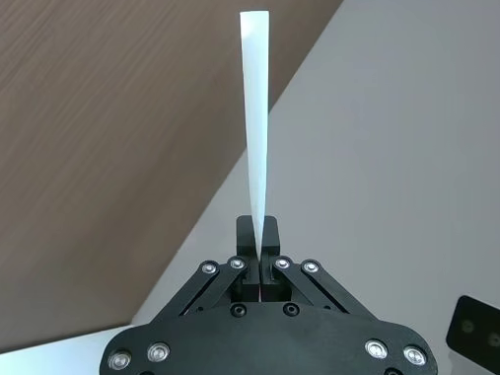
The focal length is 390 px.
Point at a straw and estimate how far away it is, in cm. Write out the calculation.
Location: (257, 131)
Edge pixels: (254, 11), (254, 233)
Apparent size = 233 − 11 = 222 px
Physical size ≈ 8.7 cm
Depth = focal length × physical size ÷ apparent size = 390 × 8.7 ÷ 222 = 15.3 cm
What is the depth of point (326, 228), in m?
0.725
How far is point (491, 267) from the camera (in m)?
0.612
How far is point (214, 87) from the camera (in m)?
0.574
